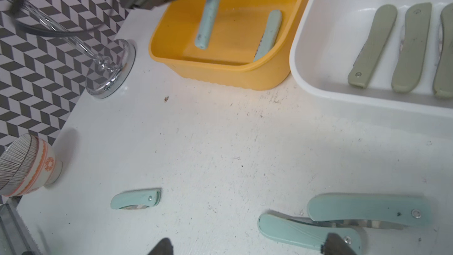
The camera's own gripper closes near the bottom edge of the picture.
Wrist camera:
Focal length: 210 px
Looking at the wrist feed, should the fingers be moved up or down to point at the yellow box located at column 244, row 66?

up

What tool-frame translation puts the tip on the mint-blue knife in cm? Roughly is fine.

left by 3 cm, then up by 8 cm, then forward by 20 cm

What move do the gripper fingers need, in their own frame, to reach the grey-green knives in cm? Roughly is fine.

right by 18 cm, then up by 6 cm, then forward by 17 cm

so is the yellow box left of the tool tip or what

nope

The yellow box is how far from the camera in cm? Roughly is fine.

25 cm

